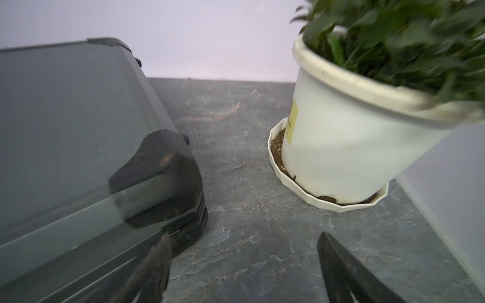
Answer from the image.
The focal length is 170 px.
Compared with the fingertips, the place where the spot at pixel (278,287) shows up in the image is lower.
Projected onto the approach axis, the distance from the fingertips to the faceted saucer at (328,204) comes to 0.08 m.
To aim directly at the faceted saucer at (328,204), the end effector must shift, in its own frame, down.
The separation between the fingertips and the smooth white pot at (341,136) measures 0.12 m.
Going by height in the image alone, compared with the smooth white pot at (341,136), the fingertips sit lower.
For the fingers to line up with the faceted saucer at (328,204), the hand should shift 0.09 m to the right.
